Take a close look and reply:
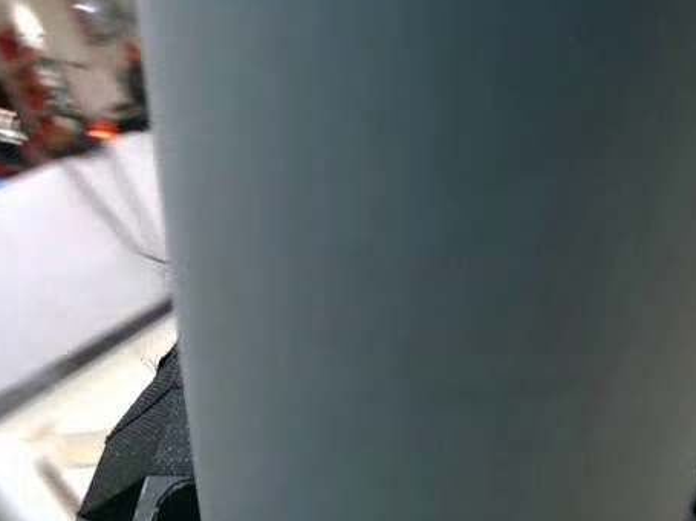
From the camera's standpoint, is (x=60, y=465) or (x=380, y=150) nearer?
(x=380, y=150)

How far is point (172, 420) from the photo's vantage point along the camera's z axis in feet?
0.242

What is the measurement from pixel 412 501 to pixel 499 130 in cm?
3.2

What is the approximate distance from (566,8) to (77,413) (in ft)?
1.766

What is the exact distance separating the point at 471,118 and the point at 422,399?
0.073 ft

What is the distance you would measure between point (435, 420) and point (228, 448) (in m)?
0.020

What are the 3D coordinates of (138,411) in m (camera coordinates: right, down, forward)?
(-0.026, 0.019, 0.077)

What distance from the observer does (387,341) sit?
4.8cm

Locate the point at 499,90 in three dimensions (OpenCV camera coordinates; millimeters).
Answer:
(10, -11, 40)

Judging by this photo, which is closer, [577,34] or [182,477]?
[577,34]

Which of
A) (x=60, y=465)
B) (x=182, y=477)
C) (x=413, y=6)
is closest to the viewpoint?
(x=413, y=6)

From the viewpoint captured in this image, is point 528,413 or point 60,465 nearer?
point 528,413

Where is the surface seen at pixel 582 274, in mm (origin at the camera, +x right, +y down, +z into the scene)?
(16, 1, 45)

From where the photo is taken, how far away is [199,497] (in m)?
0.065

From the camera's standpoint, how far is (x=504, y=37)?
38mm

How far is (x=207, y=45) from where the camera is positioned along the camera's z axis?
0.145 feet

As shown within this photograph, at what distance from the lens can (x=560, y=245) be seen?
4.4cm

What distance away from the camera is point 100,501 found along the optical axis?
2.59 inches

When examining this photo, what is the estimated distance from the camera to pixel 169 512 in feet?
0.212

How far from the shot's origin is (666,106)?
41 millimetres

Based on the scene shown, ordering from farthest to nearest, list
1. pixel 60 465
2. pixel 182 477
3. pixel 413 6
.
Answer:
pixel 60 465 → pixel 182 477 → pixel 413 6

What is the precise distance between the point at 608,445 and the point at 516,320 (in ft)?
0.051
